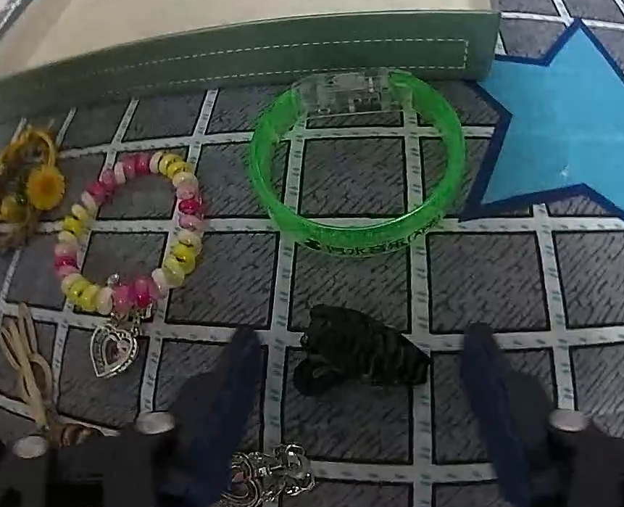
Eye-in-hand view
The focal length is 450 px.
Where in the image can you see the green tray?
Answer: (226, 59)
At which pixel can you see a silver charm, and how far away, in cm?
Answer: (269, 476), 11.6cm
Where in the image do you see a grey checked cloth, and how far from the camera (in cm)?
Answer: (588, 309), 11.9cm
